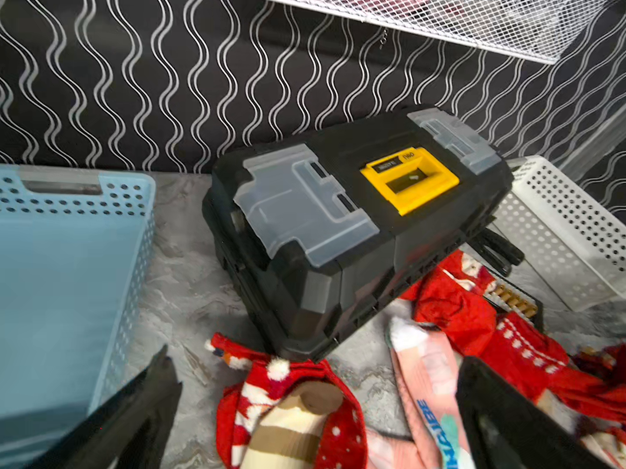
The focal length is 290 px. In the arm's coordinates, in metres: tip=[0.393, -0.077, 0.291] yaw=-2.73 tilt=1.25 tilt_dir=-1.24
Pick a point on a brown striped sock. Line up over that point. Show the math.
Brown striped sock: at (282, 448)
Going straight down, the gripper lands at: (252, 463)
Gap right in the picture ≈ 0.027 m
Gap up in the picture ≈ 0.012 m
Picture right, in the arm's axes = (cos(yaw), sin(yaw)) = (cos(-2.73), sin(-2.73)) = (-0.916, -0.400)
Picture up, in the arm's axes = (-sin(yaw), cos(yaw)) = (0.400, -0.916)
Move = gap right × picture right + gap up × picture up = 0.027 × (-0.916, -0.400) + 0.012 × (0.400, -0.916) = (-0.020, -0.022) m
New position = tip + move = (0.393, -0.077) + (-0.020, -0.022) = (0.373, -0.099) m
Length of the move = √((-0.020)² + (-0.022)²) = 0.030 m
Lined up before moving (within 0.02 m)? 0.030 ≥ 0.02, so no
